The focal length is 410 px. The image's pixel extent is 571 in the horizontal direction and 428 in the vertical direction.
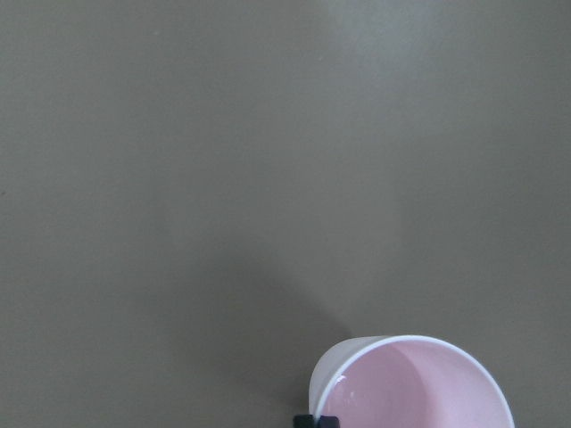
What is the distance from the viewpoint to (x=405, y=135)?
0.30 metres

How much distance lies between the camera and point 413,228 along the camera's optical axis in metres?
0.29

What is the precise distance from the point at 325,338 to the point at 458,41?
0.802 ft

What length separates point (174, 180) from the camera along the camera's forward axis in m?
0.29

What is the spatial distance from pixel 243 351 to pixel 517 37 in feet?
1.03

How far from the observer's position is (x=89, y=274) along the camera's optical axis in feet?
0.91

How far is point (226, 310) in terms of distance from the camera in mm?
282

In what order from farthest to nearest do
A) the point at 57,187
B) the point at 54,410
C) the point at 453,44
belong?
the point at 453,44
the point at 57,187
the point at 54,410

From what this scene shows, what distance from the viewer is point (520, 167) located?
1.005ft

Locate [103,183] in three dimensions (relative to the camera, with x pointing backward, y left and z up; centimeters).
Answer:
(-28.8, 12.7, 2.3)

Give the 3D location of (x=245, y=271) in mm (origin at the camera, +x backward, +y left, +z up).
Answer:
(-288, 28, -38)

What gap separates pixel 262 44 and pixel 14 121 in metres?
0.18

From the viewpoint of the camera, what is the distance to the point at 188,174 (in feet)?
0.97

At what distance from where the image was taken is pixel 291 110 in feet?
1.01

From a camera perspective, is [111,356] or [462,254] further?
[462,254]

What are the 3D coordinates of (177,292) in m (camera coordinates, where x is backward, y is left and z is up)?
(-0.281, 0.073, -0.052)

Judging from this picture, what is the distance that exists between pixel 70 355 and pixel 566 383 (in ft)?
1.13

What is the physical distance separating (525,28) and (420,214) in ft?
0.58

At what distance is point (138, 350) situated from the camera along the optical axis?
0.27 meters

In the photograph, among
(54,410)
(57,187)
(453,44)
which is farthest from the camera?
(453,44)

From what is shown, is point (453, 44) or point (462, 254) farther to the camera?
point (453, 44)

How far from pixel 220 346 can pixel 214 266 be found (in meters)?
0.05

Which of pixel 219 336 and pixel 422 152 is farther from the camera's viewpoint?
pixel 422 152
